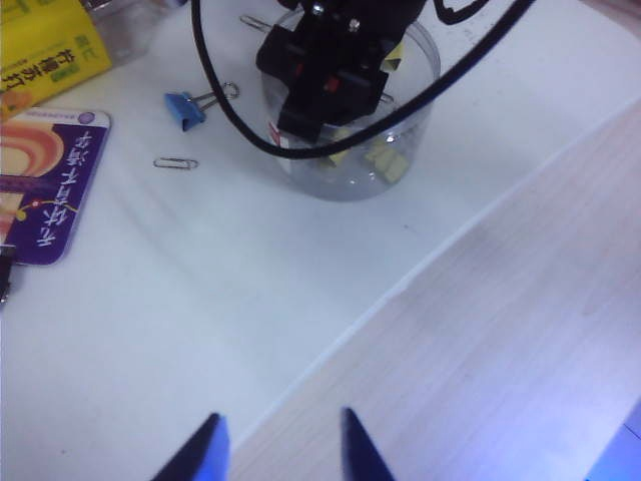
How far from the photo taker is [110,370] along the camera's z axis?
9.39 inches

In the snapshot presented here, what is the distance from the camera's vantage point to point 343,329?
0.252 metres

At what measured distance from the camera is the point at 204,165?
29.3cm

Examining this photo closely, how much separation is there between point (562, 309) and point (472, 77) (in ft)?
0.583

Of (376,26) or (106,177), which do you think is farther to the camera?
(106,177)

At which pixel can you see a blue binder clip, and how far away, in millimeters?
[184, 108], 303 millimeters

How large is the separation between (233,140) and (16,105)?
0.137 m

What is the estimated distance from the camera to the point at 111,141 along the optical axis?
0.980ft

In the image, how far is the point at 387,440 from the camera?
0.282 metres

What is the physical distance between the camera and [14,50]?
264 millimetres

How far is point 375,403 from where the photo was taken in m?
0.292

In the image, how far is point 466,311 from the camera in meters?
0.320

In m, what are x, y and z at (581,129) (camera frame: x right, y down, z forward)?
(0.174, -0.077, 0.316)

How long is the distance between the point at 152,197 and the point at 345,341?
0.147 metres

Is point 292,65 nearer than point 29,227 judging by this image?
Yes

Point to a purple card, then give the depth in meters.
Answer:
(45, 185), 0.278 meters

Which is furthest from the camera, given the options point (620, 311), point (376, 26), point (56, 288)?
point (620, 311)

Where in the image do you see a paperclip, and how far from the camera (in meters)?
(176,161), 0.294 meters

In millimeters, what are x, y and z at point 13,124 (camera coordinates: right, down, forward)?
(-205, -76, 296)

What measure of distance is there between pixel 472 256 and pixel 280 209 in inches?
5.91
